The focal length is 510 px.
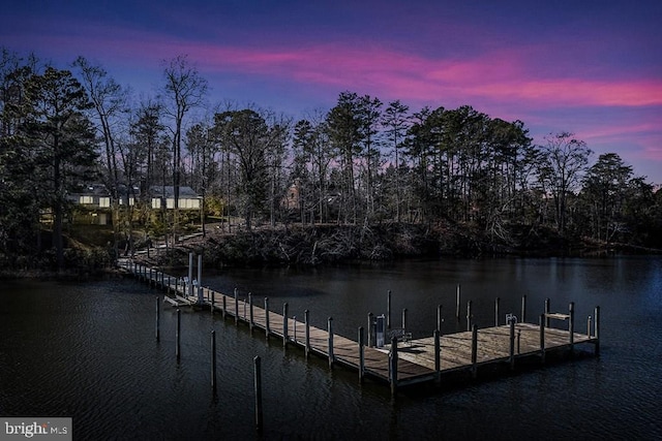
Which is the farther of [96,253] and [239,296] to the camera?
[96,253]

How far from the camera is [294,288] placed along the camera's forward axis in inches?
1416

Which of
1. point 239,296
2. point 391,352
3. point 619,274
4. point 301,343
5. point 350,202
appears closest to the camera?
point 391,352

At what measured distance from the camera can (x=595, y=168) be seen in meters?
77.2

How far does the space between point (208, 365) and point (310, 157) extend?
4886 centimetres

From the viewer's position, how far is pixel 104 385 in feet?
53.2

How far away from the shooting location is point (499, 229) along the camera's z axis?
225ft

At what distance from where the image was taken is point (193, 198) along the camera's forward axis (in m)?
69.0

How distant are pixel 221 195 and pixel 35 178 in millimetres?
32299

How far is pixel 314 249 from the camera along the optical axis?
53969mm

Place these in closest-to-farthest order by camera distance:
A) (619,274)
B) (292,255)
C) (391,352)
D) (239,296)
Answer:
(391,352) → (239,296) → (619,274) → (292,255)

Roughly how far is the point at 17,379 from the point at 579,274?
4279 cm

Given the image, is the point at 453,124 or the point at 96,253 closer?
the point at 96,253

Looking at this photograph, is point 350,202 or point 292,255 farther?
point 350,202

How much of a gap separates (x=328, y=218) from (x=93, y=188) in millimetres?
30816

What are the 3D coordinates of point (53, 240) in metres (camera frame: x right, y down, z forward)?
(-24.32, 1.72, 45.06)

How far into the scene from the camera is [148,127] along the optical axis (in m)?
57.9

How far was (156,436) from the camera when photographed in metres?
12.9

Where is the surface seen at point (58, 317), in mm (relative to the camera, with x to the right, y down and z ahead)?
(-13591, 4848, 25656)

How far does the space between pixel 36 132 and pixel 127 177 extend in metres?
20.2

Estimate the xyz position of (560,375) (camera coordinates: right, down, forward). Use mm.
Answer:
(7876, 5334, 17688)

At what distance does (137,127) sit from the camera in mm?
58938

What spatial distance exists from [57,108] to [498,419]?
124 feet
